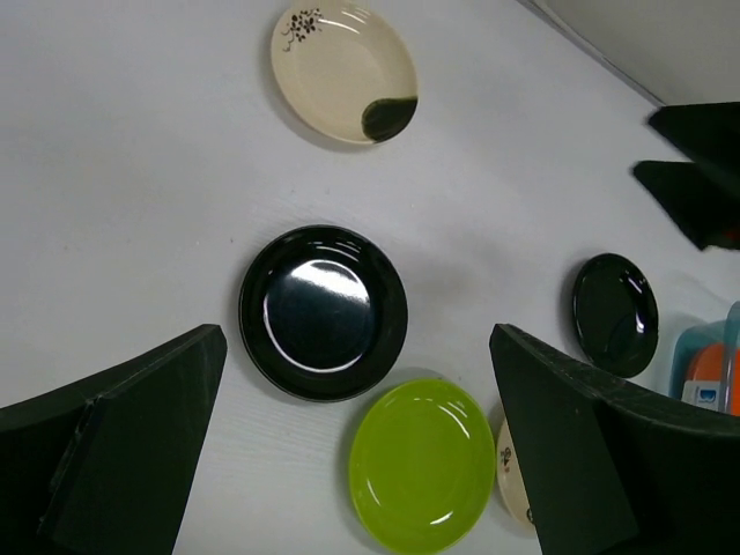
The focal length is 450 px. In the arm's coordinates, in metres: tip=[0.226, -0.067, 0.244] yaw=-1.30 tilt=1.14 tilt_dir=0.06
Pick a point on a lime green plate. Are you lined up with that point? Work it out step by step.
Lime green plate: pixel (422, 459)
Going straight down, the gripper lands at: (241, 358)
Offset right in the picture ≈ 0.164 m
Offset up in the picture ≈ -0.089 m
Picture right, in the arm's axes = (cos(yaw), sin(yaw)) = (cos(-1.30), sin(-1.30)) = (0.267, -0.964)
Picture up, in the arm's axes = (-sin(yaw), cos(yaw)) = (0.964, 0.267)
Move = offset right · picture right + offset up · picture up = 0.164 · (0.267, -0.964) + (-0.089) · (0.964, 0.267) = (-0.042, -0.182) m
New position = tip + move = (0.226, -0.067) + (-0.042, -0.182) = (0.184, -0.249) m
Length of the move = √((-0.042)² + (-0.182)²) = 0.187 m
Lined up (within 0.02 m)? 0.187 ≥ 0.02, so no
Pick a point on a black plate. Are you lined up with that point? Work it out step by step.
Black plate: pixel (322, 301)
Going straight down, the gripper lands at: (241, 358)
Offset right in the picture ≈ 0.065 m
Offset up in the picture ≈ 0.050 m
Picture right, in the arm's axes = (cos(yaw), sin(yaw)) = (cos(-1.30), sin(-1.30)) = (0.267, -0.964)
Picture up, in the arm's axes = (-sin(yaw), cos(yaw)) = (0.964, 0.267)
Move = offset right · picture right + offset up · picture up = 0.065 · (0.267, -0.964) + 0.050 · (0.964, 0.267) = (0.066, -0.049) m
New position = tip + move = (0.226, -0.067) + (0.066, -0.049) = (0.292, -0.116) m
Length of the move = √(0.066² + (-0.049)²) = 0.082 m
Lined up (within 0.02 m)? 0.082 ≥ 0.02, so no
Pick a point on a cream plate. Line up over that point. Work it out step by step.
Cream plate: pixel (342, 66)
Going straight down, the gripper lands at: (241, 358)
Offset right in the picture ≈ 0.079 m
Offset up in the picture ≈ 0.280 m
Picture right, in the arm's axes = (cos(yaw), sin(yaw)) = (cos(-1.30), sin(-1.30)) = (0.267, -0.964)
Picture up, in the arm's axes = (-sin(yaw), cos(yaw)) = (0.964, 0.267)
Move = offset right · picture right + offset up · picture up = 0.079 · (0.267, -0.964) + 0.280 · (0.964, 0.267) = (0.291, -0.001) m
New position = tip + move = (0.226, -0.067) + (0.291, -0.001) = (0.517, -0.068) m
Length of the move = √(0.291² + (-0.001)²) = 0.291 m
Lined up before moving (within 0.02 m)? 0.291 ≥ 0.02, so no
